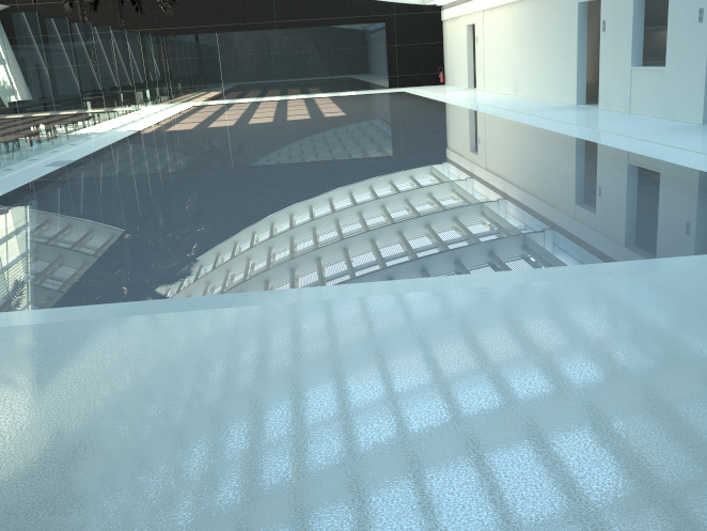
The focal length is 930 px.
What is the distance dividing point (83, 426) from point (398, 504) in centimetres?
164

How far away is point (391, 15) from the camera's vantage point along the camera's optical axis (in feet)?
141

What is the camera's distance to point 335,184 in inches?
473

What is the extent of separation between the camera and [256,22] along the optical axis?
42750mm

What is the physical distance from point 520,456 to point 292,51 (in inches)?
1562

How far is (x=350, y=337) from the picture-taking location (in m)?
5.10

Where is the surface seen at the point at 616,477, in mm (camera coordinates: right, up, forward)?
(918, -727, 3139)

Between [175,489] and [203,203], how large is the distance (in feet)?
26.2

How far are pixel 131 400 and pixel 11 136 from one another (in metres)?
14.5

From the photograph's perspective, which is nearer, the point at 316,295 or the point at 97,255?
the point at 316,295

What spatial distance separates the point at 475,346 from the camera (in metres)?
4.76

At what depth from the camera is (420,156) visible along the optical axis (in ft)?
48.0

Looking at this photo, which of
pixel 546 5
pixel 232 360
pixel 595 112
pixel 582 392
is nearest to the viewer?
pixel 582 392

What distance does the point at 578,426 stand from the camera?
3.61 metres

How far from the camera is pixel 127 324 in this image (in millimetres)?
5720

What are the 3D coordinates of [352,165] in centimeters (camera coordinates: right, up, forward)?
(0, 142, 1406)

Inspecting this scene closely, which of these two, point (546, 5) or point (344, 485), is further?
point (546, 5)

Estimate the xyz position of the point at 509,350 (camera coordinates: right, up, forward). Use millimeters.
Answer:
(785, -424, 4649)

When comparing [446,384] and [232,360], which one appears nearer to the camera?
[446,384]

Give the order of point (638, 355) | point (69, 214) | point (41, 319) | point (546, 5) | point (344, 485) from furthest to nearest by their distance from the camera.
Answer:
point (546, 5) → point (69, 214) → point (41, 319) → point (638, 355) → point (344, 485)

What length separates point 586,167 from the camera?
39.4ft

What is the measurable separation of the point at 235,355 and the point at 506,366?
1.44 meters

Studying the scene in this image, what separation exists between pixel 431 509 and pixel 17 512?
146cm
